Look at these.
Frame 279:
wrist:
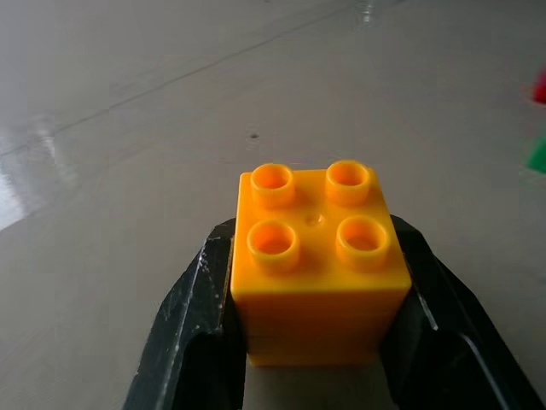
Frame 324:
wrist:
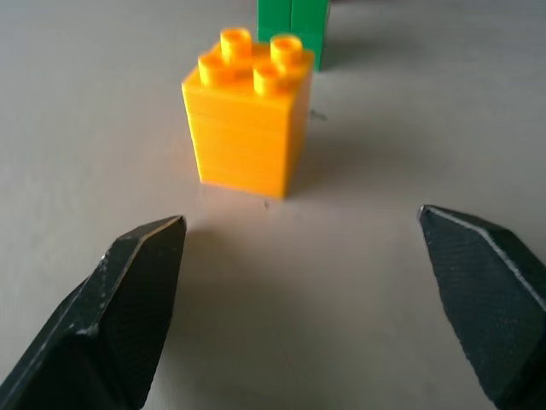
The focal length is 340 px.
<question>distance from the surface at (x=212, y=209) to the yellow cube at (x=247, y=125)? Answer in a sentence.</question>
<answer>The distance is about 0.031m.</answer>
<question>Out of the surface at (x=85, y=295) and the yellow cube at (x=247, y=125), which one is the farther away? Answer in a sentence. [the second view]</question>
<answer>The yellow cube at (x=247, y=125) is farther.</answer>
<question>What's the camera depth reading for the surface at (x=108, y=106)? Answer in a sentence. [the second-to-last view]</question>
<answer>It's about 0.182m away.</answer>
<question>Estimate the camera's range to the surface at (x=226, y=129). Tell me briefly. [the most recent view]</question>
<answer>Close to 0.098m.</answer>
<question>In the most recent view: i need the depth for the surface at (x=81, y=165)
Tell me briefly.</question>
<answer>Looks like 0.122m.</answer>
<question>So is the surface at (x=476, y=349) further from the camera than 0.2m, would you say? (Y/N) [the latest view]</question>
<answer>N</answer>
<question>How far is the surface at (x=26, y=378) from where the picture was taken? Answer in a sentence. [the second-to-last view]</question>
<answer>That's 0.085m.</answer>
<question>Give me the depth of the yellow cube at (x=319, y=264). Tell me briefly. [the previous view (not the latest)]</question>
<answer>0.064m from the camera.</answer>
